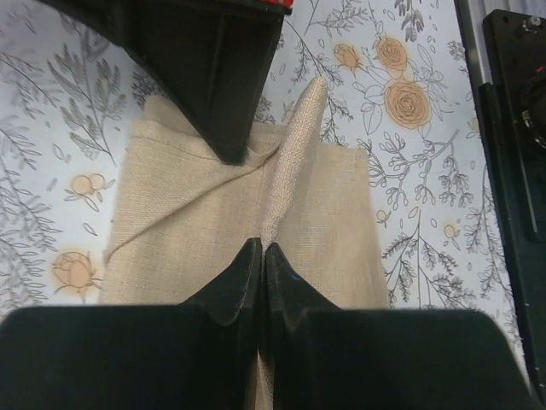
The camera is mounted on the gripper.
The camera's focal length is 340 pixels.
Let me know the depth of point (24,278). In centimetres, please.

~16.1 centimetres.

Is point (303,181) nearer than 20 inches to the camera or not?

Yes.

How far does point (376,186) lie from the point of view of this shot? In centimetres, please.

~22.4 centimetres.

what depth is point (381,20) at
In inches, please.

~10.0 inches.

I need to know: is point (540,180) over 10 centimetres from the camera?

Yes.

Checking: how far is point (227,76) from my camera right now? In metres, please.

~0.152 metres.

